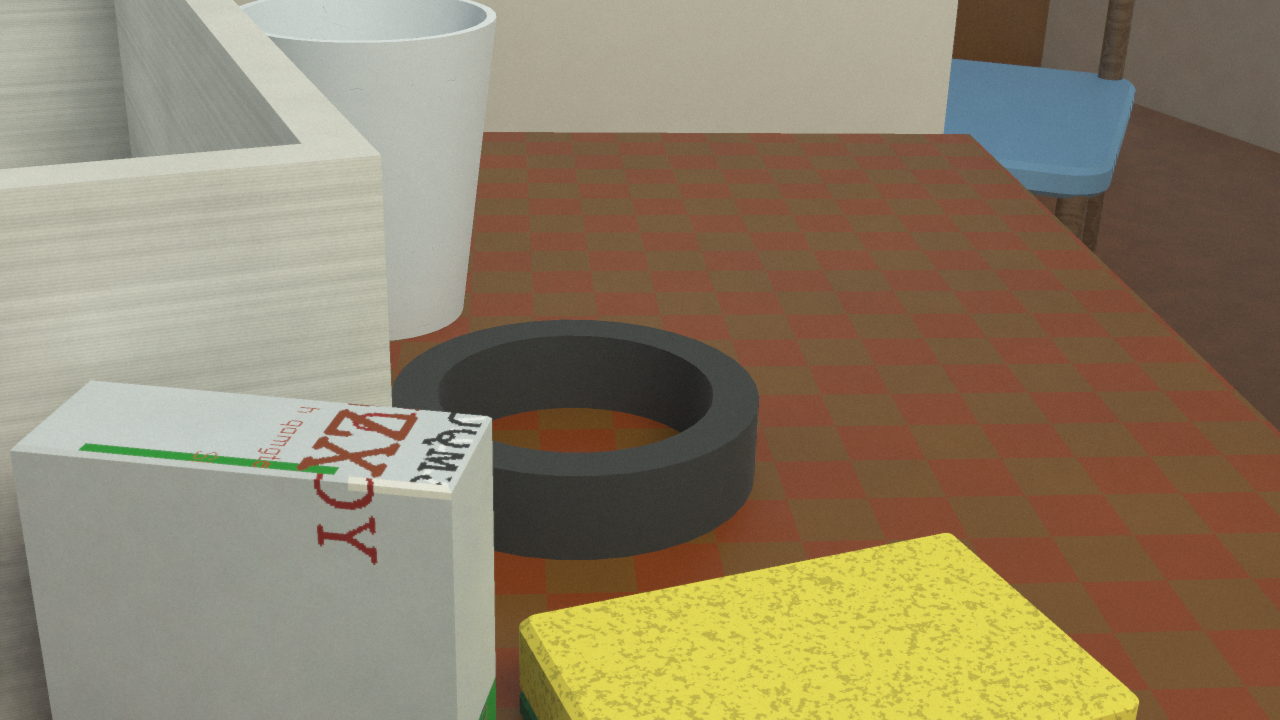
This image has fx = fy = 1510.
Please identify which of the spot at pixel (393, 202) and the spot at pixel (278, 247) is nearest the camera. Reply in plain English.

The nearer one is the spot at pixel (278, 247).

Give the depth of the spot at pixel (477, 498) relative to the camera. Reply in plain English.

Its depth is about 259 mm.

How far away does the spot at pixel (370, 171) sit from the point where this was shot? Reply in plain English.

Estimated at 283 mm.

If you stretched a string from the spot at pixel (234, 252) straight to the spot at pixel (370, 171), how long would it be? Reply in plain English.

~29 mm

